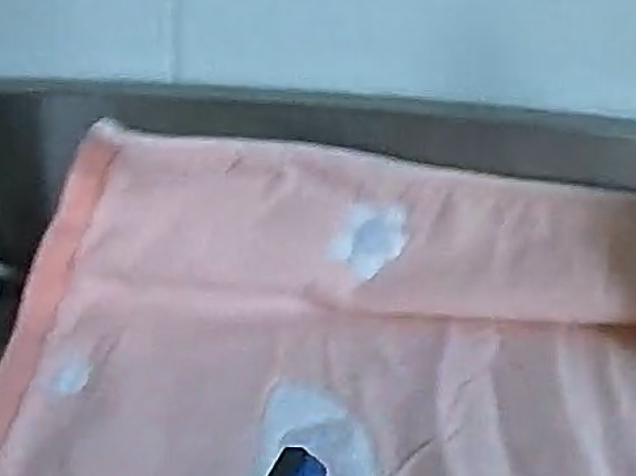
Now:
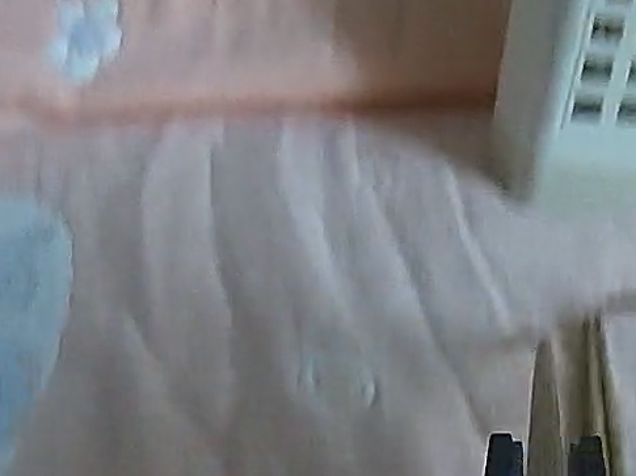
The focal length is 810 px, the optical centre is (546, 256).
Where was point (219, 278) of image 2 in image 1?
out of view
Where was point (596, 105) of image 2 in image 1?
out of view
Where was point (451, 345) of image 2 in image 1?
out of view
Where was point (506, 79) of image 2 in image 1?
out of view
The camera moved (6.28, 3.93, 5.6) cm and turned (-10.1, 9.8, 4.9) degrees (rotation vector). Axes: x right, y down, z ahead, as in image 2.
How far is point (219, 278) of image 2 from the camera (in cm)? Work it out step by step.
Same point in image 1: out of view, so can't triangulate
Estimated depth ≈ 29.9 cm
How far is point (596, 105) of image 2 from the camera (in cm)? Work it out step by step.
Same point in image 1: out of view, so can't triangulate
Estimated depth ≈ 35.8 cm
